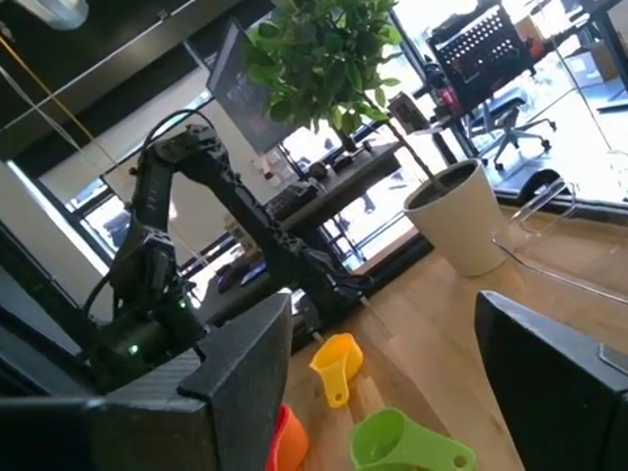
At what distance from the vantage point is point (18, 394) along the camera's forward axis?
2.512 metres

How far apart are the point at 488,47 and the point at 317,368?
94.12 inches

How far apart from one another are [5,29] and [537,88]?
4229 millimetres

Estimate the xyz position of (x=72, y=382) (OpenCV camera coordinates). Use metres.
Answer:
(-1.539, 0.944, 2.827)

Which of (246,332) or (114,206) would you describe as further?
(114,206)

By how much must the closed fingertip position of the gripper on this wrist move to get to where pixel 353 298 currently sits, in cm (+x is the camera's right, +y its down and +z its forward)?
(5.6, 9.9, 67.9)

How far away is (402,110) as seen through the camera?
316.9 centimetres

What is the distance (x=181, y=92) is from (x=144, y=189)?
332.7 cm

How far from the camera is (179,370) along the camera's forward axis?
66 mm

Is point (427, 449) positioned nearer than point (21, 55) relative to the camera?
Yes

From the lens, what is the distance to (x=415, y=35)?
3361 millimetres

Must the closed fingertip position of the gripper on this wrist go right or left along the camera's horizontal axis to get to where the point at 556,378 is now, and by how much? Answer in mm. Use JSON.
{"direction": "right", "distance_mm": 22}

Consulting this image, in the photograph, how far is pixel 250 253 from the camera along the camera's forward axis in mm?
1493

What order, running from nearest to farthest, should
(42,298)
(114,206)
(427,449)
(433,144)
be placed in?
(427,449) < (42,298) < (433,144) < (114,206)

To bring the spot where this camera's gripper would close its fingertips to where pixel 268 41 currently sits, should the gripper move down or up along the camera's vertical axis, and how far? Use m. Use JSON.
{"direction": "up", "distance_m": 0.258}

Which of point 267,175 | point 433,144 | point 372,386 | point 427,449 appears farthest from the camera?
point 267,175

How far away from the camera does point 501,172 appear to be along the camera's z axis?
11.175 ft

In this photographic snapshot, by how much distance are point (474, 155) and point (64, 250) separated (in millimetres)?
3386

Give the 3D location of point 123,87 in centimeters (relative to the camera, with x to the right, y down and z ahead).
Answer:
(-152.3, -119.6, 353.1)

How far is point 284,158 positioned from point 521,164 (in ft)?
6.297

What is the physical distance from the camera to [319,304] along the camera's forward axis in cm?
79.4

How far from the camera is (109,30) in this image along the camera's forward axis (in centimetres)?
343.4

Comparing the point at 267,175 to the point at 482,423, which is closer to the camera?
the point at 482,423

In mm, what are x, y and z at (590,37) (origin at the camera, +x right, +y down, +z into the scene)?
(2336, -1677, 3374)

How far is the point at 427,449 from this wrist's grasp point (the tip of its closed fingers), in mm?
319

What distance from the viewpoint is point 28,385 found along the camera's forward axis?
2546mm
